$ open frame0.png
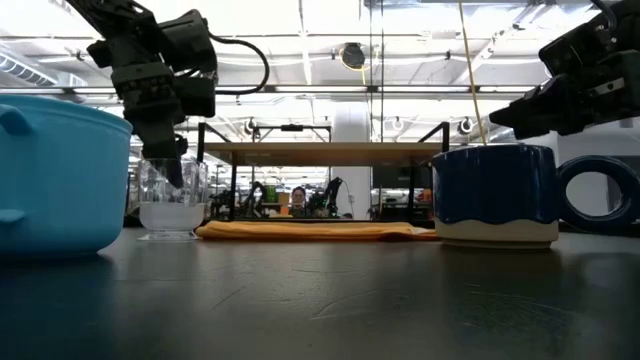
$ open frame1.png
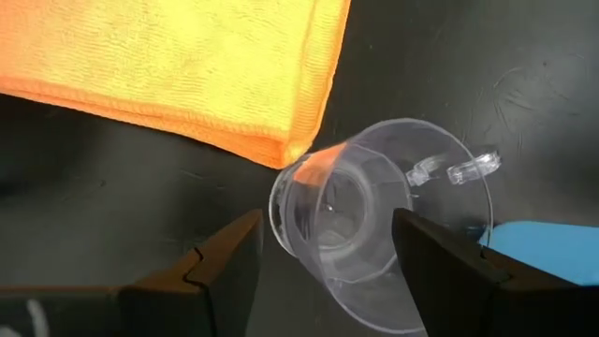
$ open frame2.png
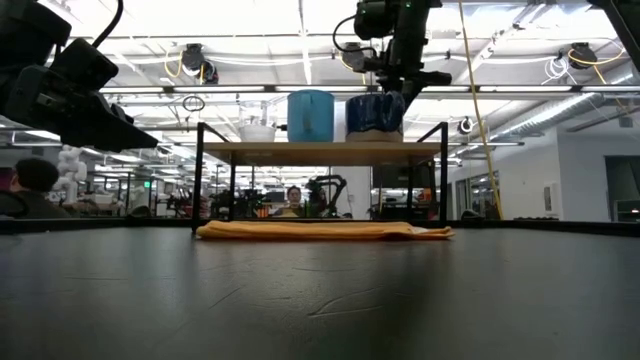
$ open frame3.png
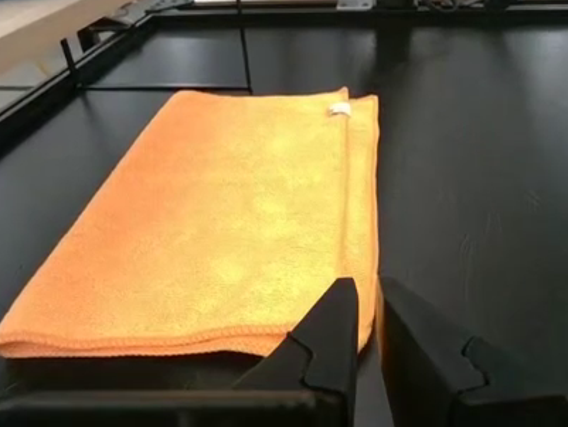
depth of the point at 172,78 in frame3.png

54.3 cm

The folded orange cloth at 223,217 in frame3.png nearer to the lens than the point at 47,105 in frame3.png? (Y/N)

Y

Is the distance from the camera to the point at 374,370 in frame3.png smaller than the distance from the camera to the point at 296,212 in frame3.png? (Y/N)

Y

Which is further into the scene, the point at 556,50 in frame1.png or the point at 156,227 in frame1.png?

the point at 556,50 in frame1.png

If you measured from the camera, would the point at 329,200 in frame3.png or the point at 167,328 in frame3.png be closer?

the point at 167,328 in frame3.png

